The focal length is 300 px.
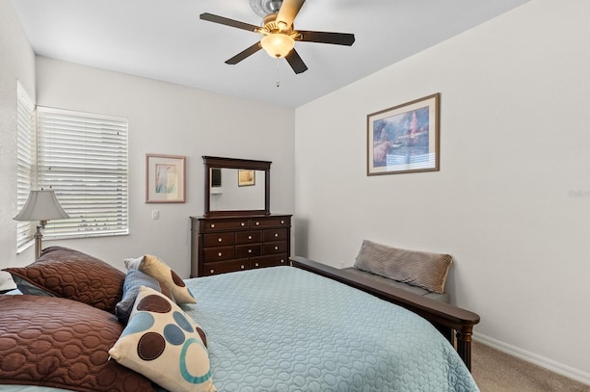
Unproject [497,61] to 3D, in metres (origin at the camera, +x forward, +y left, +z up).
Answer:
(2.51, -1.69, 1.12)

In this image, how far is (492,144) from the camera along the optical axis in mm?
2551

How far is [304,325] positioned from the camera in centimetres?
141

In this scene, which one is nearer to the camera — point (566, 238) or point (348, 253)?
point (566, 238)

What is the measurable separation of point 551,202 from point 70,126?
4592 mm

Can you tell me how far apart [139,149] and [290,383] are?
3518mm

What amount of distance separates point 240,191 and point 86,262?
299 cm

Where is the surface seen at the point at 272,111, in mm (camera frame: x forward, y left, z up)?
(4785, 359, 1345)

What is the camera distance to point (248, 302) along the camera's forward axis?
1.72m

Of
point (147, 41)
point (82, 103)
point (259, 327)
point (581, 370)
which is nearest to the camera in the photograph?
point (259, 327)

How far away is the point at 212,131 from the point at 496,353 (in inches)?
156

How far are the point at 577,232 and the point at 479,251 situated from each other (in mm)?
684

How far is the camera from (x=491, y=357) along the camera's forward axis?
2.39 metres

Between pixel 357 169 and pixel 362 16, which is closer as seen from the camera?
pixel 362 16

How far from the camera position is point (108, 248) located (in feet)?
11.6

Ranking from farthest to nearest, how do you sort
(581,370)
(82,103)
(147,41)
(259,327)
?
(82,103), (147,41), (581,370), (259,327)

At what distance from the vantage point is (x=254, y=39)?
9.37 feet

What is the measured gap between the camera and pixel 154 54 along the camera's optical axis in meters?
3.11

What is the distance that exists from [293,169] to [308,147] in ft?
1.59

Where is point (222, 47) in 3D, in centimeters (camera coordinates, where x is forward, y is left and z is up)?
(298, 72, 147)

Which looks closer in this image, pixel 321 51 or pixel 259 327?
pixel 259 327

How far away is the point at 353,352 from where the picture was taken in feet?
3.91

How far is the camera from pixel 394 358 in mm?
1208
